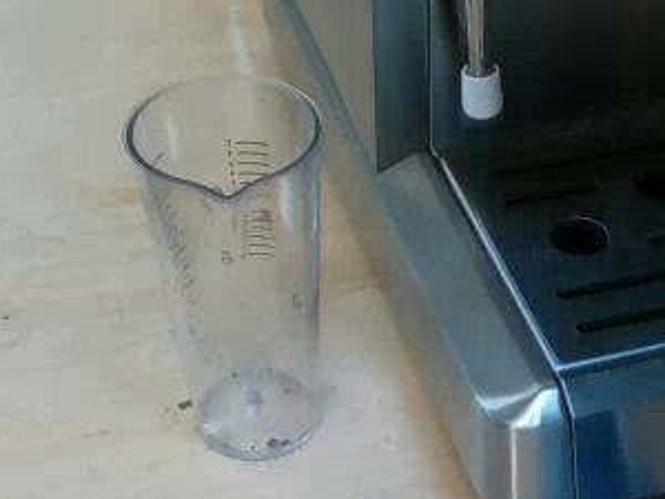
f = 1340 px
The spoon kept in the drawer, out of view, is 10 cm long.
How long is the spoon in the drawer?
10 cm
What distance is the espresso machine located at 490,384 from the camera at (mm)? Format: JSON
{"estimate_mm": 380}
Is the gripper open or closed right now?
I can't tell, because no part of the gripper is visible in the photo.
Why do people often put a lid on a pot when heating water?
A lid keeps heat from escaping, so the water boils sooner.
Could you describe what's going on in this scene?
A clear plastic measuring cup with a pouring spout stands on a pale, wood-like surface, with a few dark specks in and around its base. To its right is part of a shiny metal machine with a dark slotted tray and a thin metal tube ending in a white tip.
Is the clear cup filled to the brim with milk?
No, it isn't.
